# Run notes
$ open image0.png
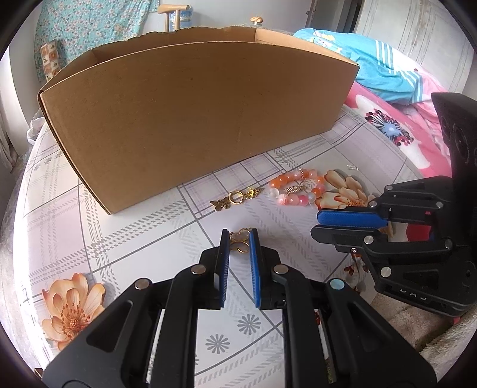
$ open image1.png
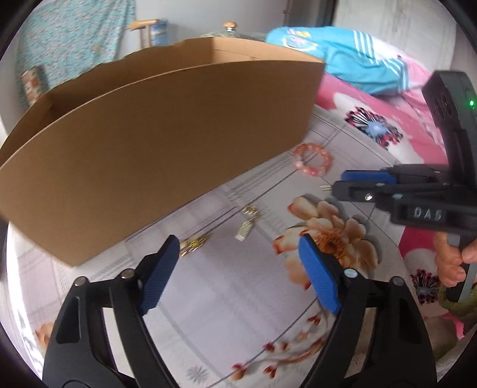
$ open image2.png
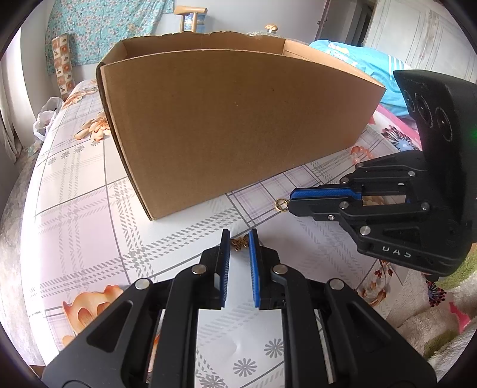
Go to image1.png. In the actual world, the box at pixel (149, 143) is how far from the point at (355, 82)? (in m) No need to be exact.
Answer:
0.66
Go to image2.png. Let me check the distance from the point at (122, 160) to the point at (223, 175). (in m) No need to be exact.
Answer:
0.07
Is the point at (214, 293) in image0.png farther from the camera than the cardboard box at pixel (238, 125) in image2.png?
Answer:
No.
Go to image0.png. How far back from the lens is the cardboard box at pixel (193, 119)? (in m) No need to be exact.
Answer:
0.11
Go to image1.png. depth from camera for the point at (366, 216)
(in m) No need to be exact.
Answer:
0.16
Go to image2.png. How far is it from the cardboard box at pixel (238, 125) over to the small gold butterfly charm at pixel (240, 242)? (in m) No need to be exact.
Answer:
0.08
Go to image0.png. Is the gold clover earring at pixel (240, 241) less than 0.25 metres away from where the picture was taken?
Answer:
Yes.
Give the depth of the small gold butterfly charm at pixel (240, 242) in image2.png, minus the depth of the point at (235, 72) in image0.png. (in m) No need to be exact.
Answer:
0.04
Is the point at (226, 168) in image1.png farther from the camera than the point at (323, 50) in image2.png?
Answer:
No.
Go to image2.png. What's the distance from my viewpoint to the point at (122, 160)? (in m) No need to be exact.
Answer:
0.08
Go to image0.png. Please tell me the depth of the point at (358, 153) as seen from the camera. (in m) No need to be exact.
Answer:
0.22
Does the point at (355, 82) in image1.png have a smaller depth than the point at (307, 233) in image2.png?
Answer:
No.
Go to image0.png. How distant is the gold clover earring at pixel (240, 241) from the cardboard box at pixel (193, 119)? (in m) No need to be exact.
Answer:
0.09
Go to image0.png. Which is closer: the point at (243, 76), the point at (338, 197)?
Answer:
point at (243, 76)
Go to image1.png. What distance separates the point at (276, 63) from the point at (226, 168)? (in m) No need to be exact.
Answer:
0.10
